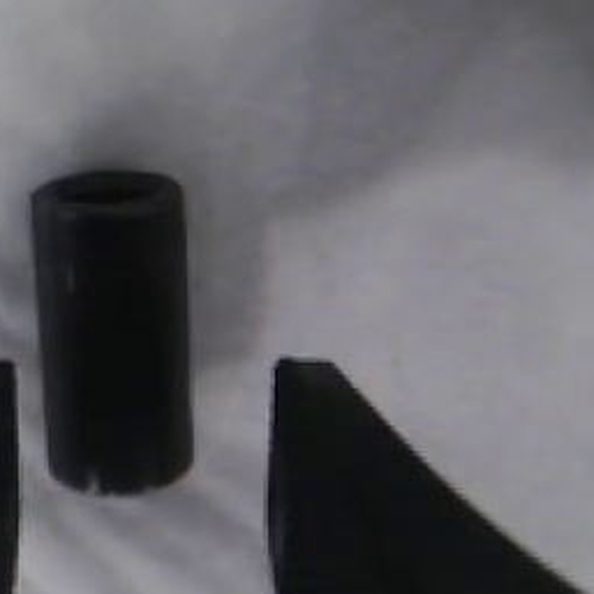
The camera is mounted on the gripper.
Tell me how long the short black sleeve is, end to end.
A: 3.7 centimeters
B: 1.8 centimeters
A
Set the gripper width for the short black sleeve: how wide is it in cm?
1.7 centimeters
